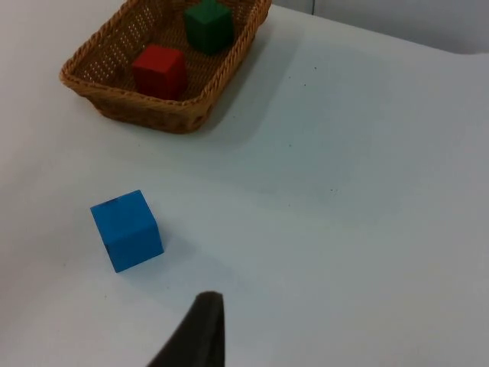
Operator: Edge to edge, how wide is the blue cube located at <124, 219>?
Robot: 4.9 centimeters
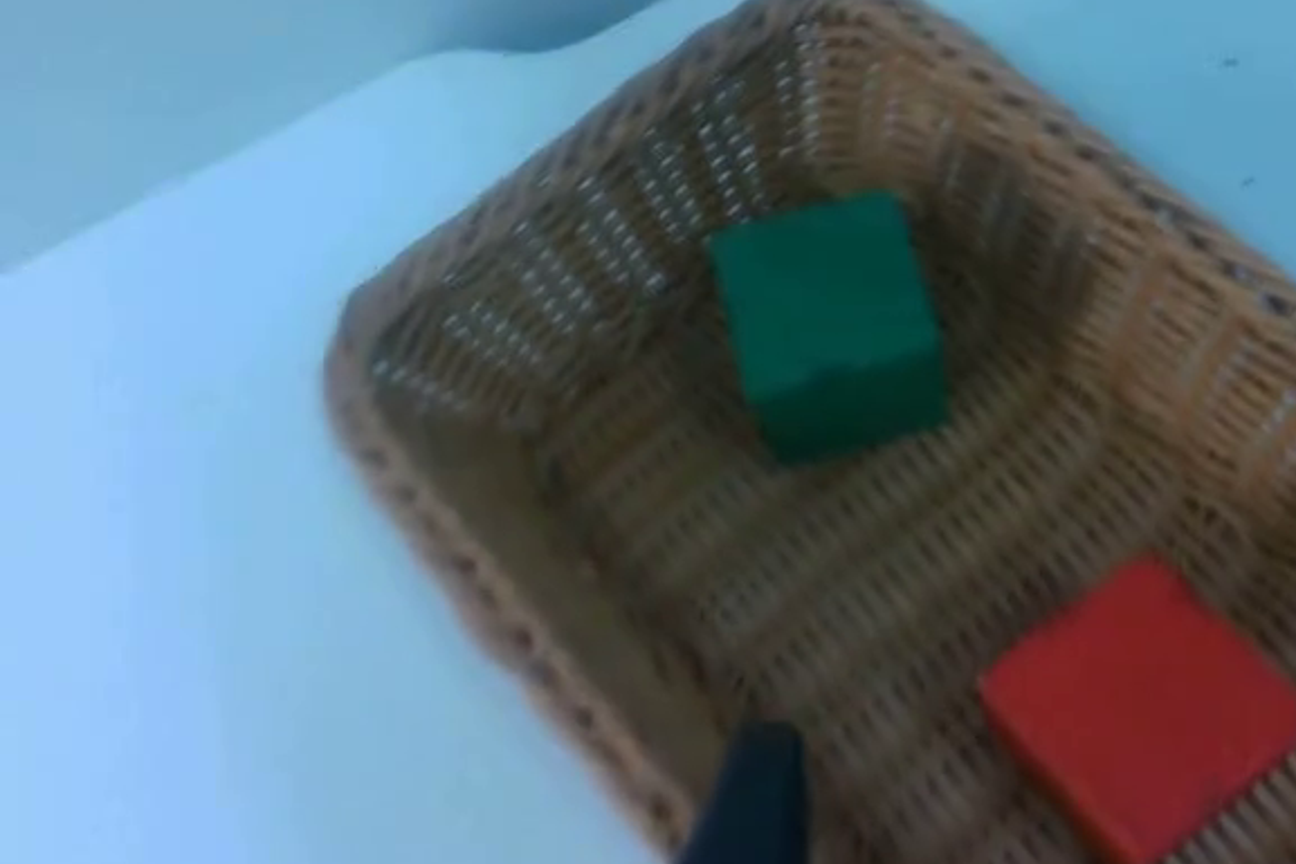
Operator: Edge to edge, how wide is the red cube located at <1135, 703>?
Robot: 5.1 centimeters
